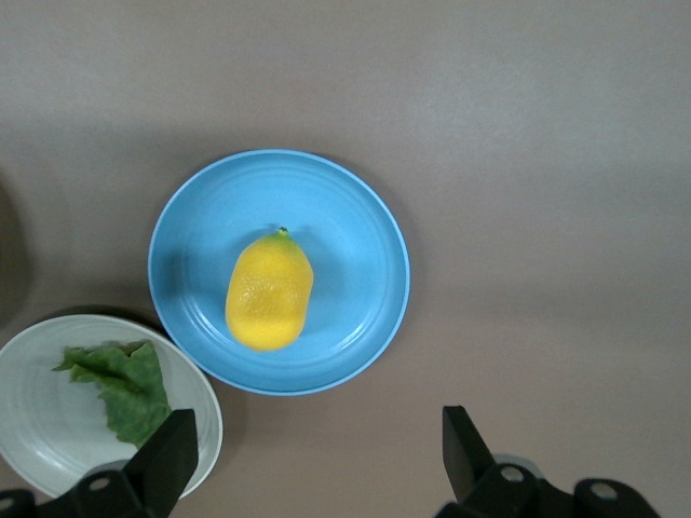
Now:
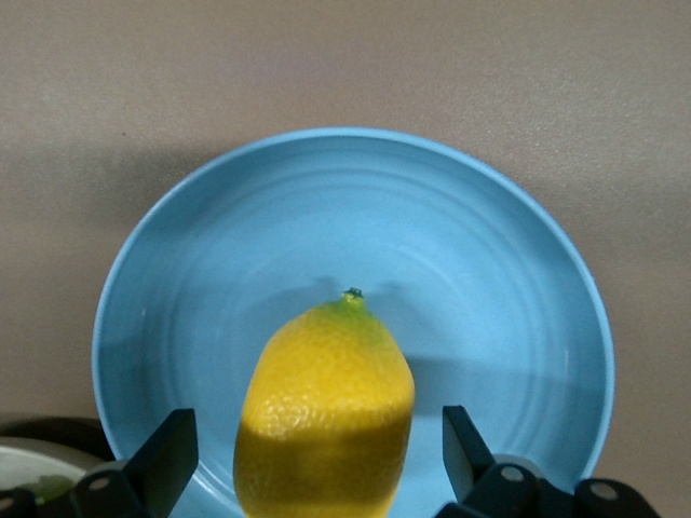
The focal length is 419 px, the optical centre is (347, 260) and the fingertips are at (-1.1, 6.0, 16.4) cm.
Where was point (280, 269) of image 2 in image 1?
[246, 218]
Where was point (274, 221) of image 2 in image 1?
[243, 193]
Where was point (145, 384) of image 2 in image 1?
[173, 278]
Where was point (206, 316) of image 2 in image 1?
[207, 243]
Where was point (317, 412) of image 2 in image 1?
[263, 279]
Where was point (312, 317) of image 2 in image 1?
[262, 240]
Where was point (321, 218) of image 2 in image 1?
[268, 192]
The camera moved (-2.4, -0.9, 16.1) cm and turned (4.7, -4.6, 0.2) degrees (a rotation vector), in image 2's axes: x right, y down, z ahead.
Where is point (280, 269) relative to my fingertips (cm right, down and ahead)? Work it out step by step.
Match in image 1: (246, 218)
Lens distortion: small
Without the rotation = (246, 218) rotated by (-4.7, 4.6, -0.2) degrees = (281, 253)
Parallax in y = 253 - 269 = -16 px
Pixels from centre = 253 - 260 = -7 px
Depth = (focal length * move down - pixels from centre * move ahead) / parallax = (419 * (-0.9) - (-7) * 16.1) / (-16) = (-377.1 - (-112.7)) / (-16) = -264.4 / (-16) = 16.5 cm
Right of the camera = (x - centre x) * depth / focal length = (280 - 347) * 16.5 / 419 = -2.6 cm
Down from the camera = (y - centre y) * depth / focal length = (269 - 260) * 16.5 / 419 = 0.4 cm
From the fingertips = (right, down, depth) - fingertips = (-2.6, 0.4, 16.5) - (-1.1, 6.0, 16.4) = (-1.5, -5.6, 0.1) cm
If I closed now, would that point be between the fingertips? no
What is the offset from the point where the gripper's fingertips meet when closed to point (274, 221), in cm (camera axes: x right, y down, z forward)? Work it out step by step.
Match in image 1: (243, 193)
Lens distortion: small
Without the rotation = (243, 193) rotated by (-4.7, 4.6, -0.2) degrees = (279, 229)
Parallax in y = 229 - 221 = 8 px, too small to triangulate
Depth by eye: about 16.6 cm
Right of the camera = (x - centre x) * depth / focal length = (274 - 347) * 16.6 / 419 = -2.9 cm
Down from the camera = (y - centre y) * depth / focal length = (221 - 260) * 16.6 / 419 = -1.5 cm
From the fingertips = (right, down, depth) - fingertips = (-2.9, -1.5, 16.6) - (-1.1, 6.0, 16.4) = (-1.8, -7.5, 0.2) cm
If I closed now, would that point be between the fingertips? no
